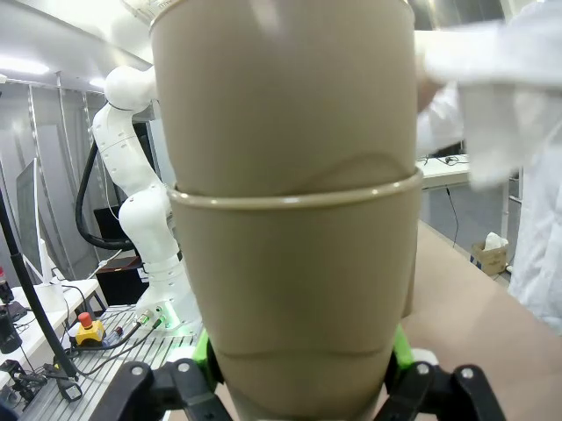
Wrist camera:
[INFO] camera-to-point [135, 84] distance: 26 in
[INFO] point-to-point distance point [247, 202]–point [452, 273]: 26 in
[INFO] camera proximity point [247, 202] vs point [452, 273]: point [247, 202]
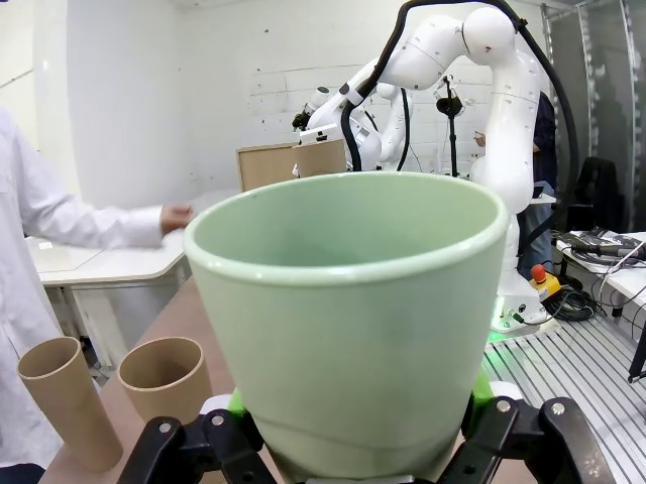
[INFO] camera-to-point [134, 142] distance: 85 in
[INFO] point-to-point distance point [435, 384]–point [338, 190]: 3 in
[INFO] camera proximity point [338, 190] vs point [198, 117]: point [338, 190]
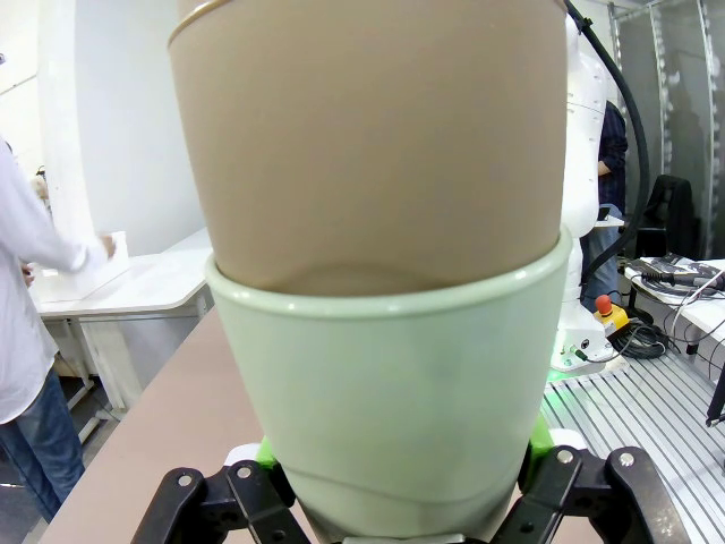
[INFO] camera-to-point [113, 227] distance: 70 in
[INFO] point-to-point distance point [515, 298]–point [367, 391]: 1 in
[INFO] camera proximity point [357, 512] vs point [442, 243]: point [442, 243]
